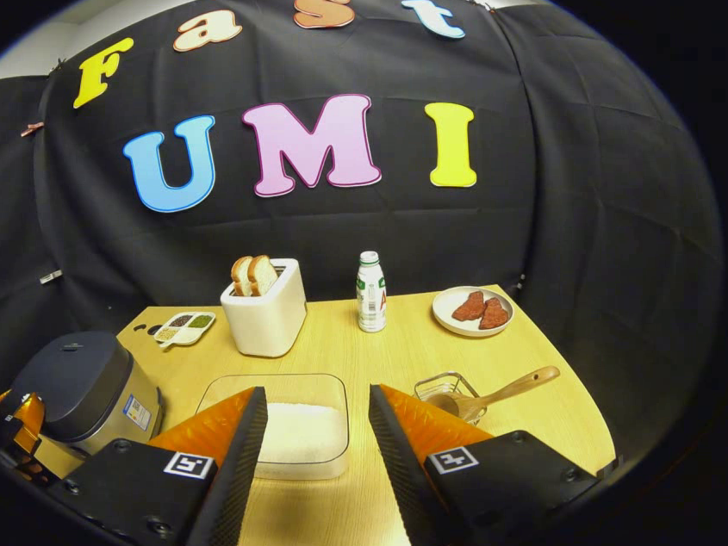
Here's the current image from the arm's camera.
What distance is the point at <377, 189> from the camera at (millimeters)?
About 773 mm.
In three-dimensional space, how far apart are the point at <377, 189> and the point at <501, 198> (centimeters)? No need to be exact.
My estimate is 45 cm.
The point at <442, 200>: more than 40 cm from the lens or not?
yes
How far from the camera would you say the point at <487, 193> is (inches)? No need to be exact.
Its depth is about 32 in.
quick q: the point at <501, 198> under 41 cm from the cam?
no
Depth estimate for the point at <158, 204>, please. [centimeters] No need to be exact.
Close to 65 cm.
